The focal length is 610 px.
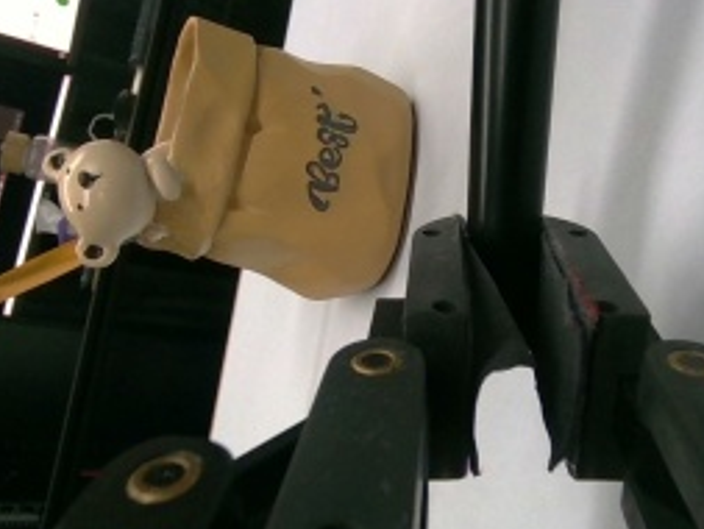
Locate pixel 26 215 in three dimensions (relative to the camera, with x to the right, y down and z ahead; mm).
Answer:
(-727, -113, 1481)

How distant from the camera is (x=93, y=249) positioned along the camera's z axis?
18.2cm

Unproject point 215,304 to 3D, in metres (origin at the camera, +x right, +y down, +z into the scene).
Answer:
(-0.358, 0.107, 1.707)

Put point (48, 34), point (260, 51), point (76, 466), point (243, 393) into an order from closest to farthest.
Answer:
point (260, 51) < point (243, 393) < point (76, 466) < point (48, 34)

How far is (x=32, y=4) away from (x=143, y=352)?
86.8cm

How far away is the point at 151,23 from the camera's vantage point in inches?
45.89

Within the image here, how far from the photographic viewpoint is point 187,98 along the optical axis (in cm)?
18.0

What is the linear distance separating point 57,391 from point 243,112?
5.604 feet

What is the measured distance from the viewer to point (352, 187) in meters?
0.195

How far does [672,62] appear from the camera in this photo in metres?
0.113

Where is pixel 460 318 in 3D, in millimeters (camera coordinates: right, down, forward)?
(14, 7, 74)

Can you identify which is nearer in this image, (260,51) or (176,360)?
(260,51)

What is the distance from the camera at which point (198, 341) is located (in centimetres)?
170.9

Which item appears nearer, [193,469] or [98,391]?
[193,469]

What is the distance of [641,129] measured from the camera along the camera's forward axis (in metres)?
0.118

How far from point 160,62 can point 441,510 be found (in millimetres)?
1099

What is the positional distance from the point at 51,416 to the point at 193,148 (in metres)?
1.756

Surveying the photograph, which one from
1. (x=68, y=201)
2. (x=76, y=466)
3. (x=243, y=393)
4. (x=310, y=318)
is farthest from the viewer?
(x=76, y=466)

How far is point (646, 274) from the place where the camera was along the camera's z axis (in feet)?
0.363

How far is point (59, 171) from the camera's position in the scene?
17.9cm

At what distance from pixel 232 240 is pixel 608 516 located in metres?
0.132

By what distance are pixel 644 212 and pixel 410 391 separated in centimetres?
7.5

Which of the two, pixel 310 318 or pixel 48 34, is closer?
pixel 310 318
